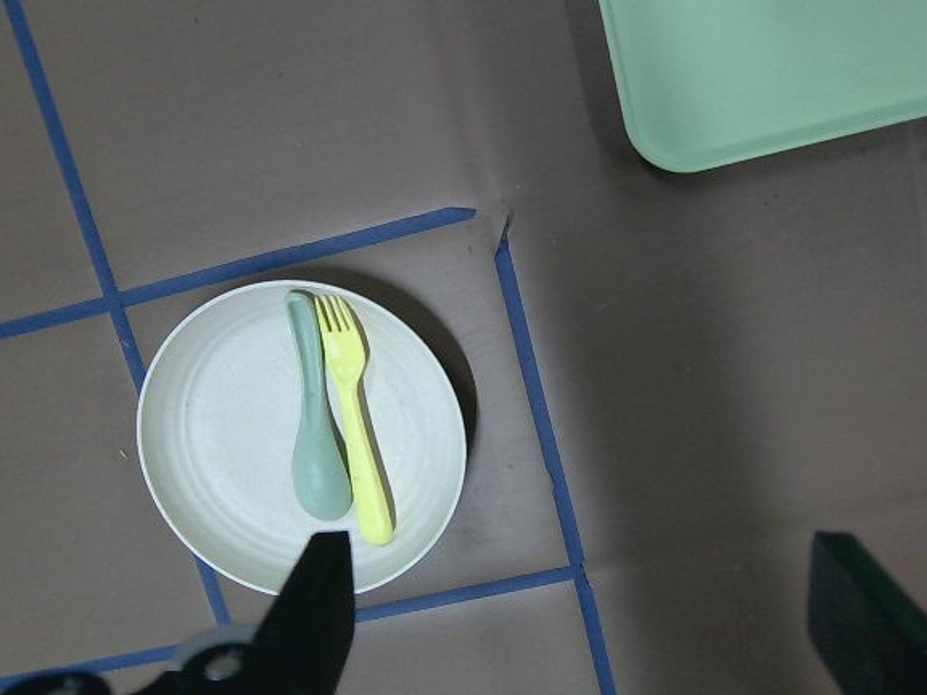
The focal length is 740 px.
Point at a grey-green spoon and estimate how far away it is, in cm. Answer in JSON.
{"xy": [322, 485], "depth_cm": 46.6}
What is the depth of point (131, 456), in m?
0.477
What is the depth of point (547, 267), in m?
0.441
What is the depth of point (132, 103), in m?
0.433
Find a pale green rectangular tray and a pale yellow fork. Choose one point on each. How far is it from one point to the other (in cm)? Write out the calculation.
Pale green rectangular tray: pixel (762, 39), depth: about 40.9 cm
Pale yellow fork: pixel (343, 341), depth: about 44.2 cm
Difference in the image plane: about 29.0 cm
Depth difference = 44.2 - 40.9 = 3.3 cm
Total distance = sqrt(difference in the image plane^2 + depth difference^2) = sqrt(29.0^2 + 3.3^2) = 29.2 cm
